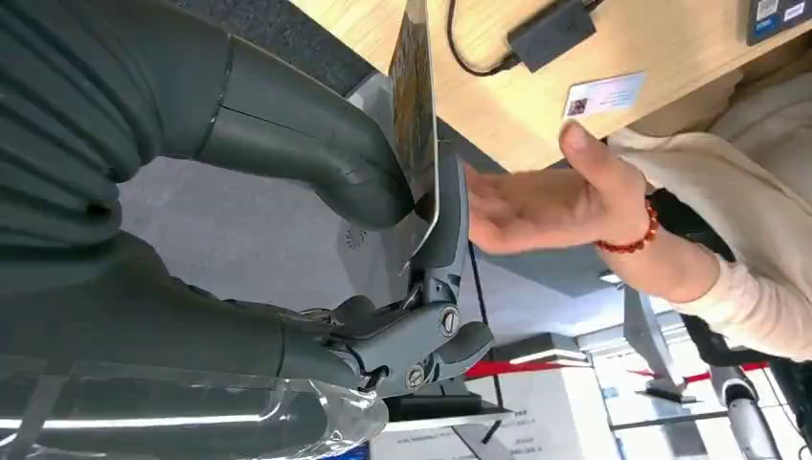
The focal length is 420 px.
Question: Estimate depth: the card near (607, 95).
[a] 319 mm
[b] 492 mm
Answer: b

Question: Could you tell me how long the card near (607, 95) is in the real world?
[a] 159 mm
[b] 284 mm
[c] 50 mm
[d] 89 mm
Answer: d

